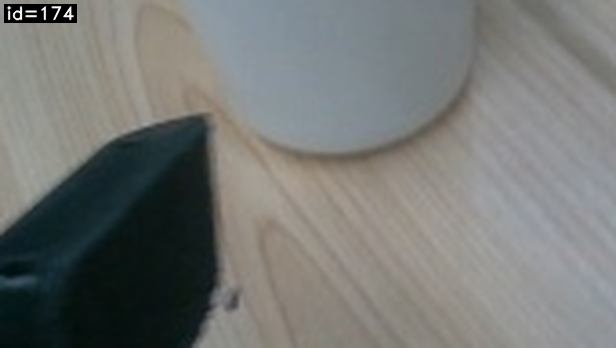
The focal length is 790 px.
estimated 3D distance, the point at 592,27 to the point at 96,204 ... 0.16 metres
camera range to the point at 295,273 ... 0.17 metres
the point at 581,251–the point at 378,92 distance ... 0.06 metres
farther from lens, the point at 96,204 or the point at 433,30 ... The point at 433,30
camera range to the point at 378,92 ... 0.17 metres
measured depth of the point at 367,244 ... 0.18 metres
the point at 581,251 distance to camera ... 0.16 metres
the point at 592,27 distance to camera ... 0.20 metres
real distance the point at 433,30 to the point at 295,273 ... 0.06 metres
